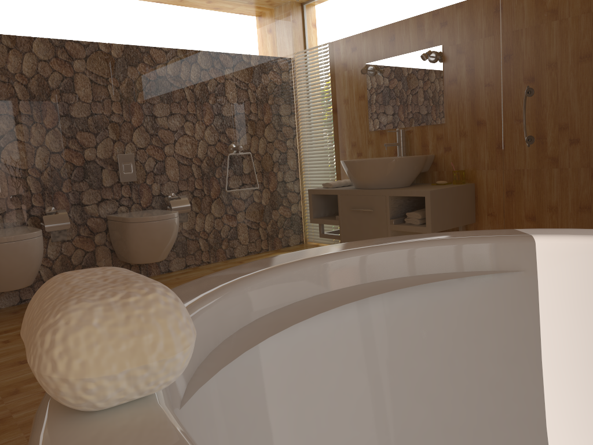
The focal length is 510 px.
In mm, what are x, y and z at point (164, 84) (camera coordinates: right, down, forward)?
(-998, -1038, 3874)

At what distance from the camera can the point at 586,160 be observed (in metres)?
2.44

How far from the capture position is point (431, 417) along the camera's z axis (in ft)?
2.69

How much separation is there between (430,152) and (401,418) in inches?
121

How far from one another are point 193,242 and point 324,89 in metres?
1.71

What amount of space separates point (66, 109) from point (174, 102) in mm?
800

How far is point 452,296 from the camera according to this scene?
0.83 metres

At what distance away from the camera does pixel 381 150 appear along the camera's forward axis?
4020 mm

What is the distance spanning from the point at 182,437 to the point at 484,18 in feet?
11.4

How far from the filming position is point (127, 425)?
0.31 metres

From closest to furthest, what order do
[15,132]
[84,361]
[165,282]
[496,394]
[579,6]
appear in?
[84,361], [496,394], [579,6], [15,132], [165,282]

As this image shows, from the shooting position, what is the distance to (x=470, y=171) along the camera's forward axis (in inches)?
136

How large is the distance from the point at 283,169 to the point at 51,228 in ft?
6.74

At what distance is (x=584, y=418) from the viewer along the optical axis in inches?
31.0

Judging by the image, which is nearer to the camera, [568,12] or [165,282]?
[568,12]

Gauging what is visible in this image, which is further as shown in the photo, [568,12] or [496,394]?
[568,12]

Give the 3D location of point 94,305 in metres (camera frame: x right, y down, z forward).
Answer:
(-0.13, 0.05, 0.32)

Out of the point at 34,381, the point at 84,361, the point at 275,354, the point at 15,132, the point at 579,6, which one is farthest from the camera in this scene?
the point at 15,132

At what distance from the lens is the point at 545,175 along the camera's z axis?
8.05ft

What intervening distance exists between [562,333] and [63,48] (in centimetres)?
353

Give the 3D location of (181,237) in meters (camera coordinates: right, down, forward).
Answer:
(-0.90, 0.12, 4.04)

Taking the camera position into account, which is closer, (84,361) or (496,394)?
(84,361)

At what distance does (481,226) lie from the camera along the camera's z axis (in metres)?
3.44
